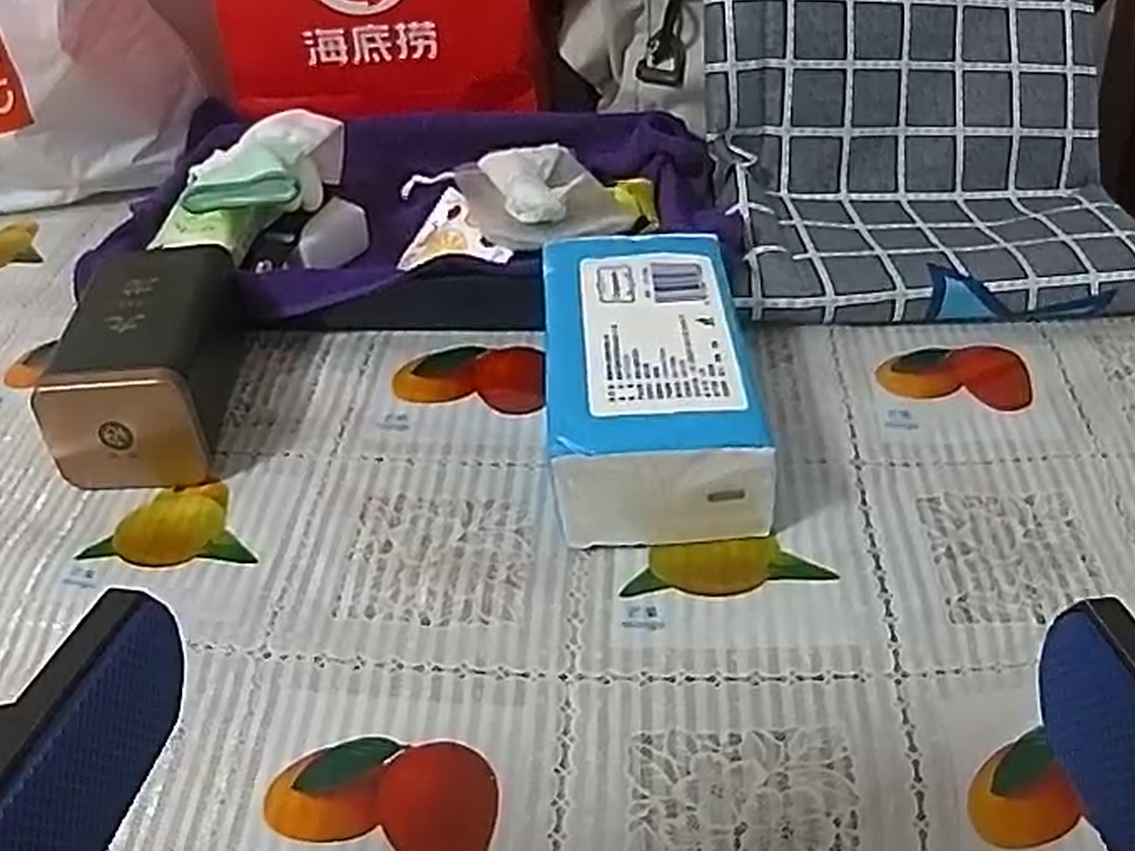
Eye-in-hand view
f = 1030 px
Q: Scanning sideways across the image, starting from which edge, left or right, would the checked grey cushion at (903, 79) turn up later?
A) left
B) right
A: A) left
Q: Suppose you set the blue box at (661, 450) and the checked grey cushion at (903, 79) one over the other. Which one could be fully concealed beneath the other, the blue box at (661, 450) or the checked grey cushion at (903, 79)?
A) the blue box
B) the checked grey cushion
A: A) the blue box
Q: If the camera can't move and both are equally far away, which of the checked grey cushion at (903, 79) or the blue box at (661, 450) would need a more wide-angle setting to fill the picture?
A) the checked grey cushion
B) the blue box
A: A) the checked grey cushion
